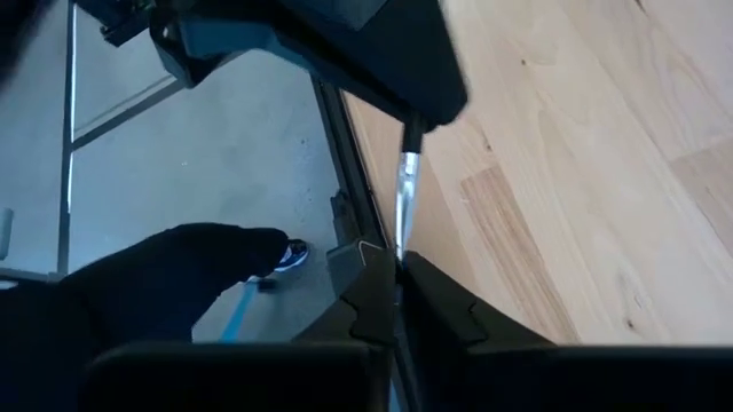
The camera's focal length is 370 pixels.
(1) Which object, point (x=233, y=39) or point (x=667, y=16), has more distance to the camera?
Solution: Point (x=667, y=16)
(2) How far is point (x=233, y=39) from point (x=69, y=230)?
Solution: 2.169 m
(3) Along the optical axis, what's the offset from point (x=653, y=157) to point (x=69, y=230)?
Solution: 1.531 m
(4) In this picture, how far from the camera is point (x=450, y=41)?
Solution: 0.098 m
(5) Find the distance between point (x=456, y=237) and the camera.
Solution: 0.274 m
